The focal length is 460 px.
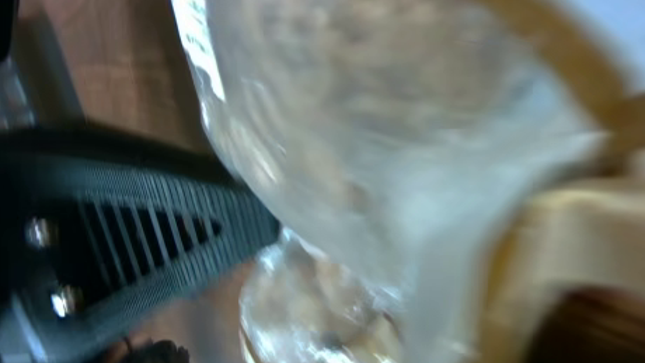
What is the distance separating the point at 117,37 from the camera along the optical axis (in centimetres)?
26.5

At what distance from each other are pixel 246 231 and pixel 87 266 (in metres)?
0.04

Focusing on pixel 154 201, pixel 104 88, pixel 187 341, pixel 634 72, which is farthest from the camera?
pixel 187 341

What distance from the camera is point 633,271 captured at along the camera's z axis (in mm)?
64

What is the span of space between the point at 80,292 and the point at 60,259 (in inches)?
0.40

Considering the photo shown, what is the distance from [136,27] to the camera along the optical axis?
0.756 feet

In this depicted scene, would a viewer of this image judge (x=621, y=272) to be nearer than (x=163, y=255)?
Yes

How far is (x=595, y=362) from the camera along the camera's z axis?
76 millimetres

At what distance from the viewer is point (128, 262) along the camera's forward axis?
0.12 metres

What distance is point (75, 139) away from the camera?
113mm

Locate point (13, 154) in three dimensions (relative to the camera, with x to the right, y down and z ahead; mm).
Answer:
(-71, -6, 108)

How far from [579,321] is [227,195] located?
7.9 centimetres

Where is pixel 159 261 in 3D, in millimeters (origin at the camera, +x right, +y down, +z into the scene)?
(-41, 20, 118)

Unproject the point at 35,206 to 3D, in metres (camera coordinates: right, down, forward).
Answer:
(-0.069, 0.006, 0.113)

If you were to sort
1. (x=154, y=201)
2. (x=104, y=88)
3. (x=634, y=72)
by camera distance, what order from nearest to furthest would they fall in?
(x=634, y=72)
(x=154, y=201)
(x=104, y=88)

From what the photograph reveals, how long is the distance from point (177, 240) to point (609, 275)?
0.308 feet

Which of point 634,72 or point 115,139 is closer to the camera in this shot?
point 634,72

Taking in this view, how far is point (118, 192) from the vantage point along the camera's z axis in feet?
0.36

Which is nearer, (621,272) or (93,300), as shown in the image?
(621,272)

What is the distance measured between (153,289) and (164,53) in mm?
125

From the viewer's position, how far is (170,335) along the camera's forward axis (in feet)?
1.48

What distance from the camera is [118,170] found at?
0.357ft

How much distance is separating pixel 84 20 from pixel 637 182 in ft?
1.13
